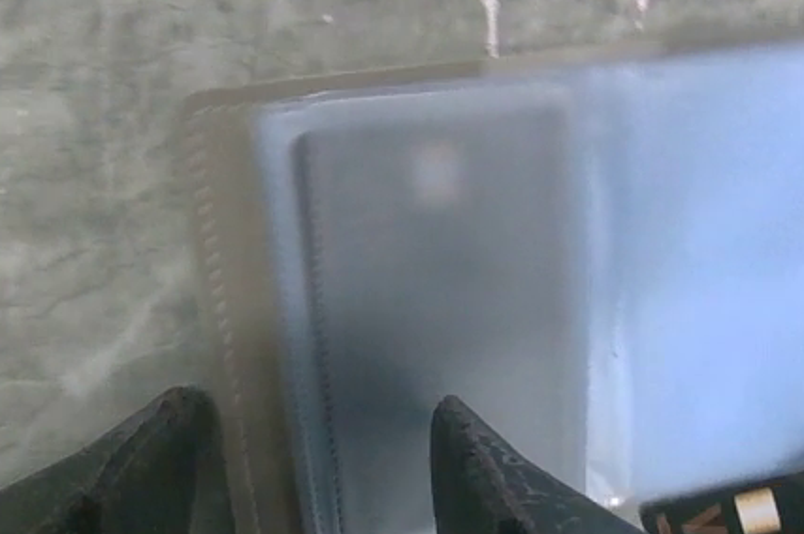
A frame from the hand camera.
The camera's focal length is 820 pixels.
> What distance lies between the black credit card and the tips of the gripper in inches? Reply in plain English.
Around 5.0 inches, I'd say.
